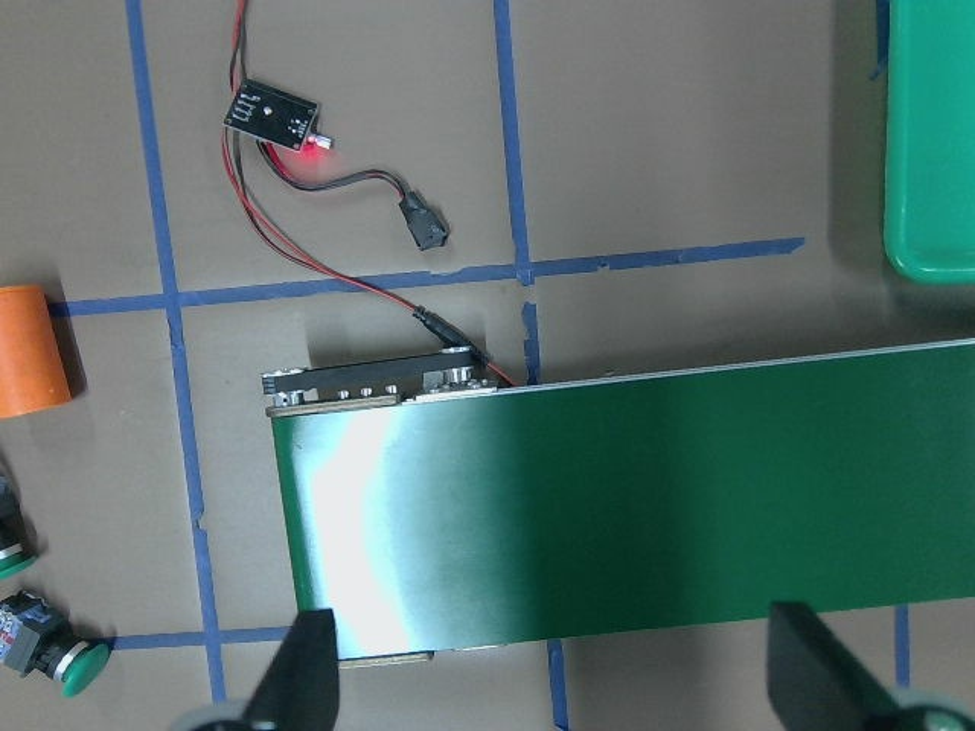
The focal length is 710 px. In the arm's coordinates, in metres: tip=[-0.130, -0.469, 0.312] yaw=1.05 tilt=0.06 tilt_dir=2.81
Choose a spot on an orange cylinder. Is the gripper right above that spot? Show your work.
Orange cylinder: pixel (32, 372)
Where the gripper would land: (522, 446)
Error right in the picture ≈ -0.309 m
Error up in the picture ≈ 0.048 m
Picture right, in the arm's axes = (cos(yaw), sin(yaw)) = (cos(1.05), sin(1.05)) = (0.498, 0.867)
Picture up, in the arm's axes = (-sin(yaw), cos(yaw)) = (-0.867, 0.498)
Move = error right * picture right + error up * picture up = -0.309 * (0.498, 0.867) + 0.048 * (-0.867, 0.498) = (-0.195, -0.244) m
Goal = tip + move = (-0.130, -0.469) + (-0.195, -0.244) = (-0.325, -0.713) m
Length of the move = sqrt((-0.195)^2 + (-0.244)^2) = 0.312 m
Lined up (within 0.02 m)? 0.312 >= 0.02, so no
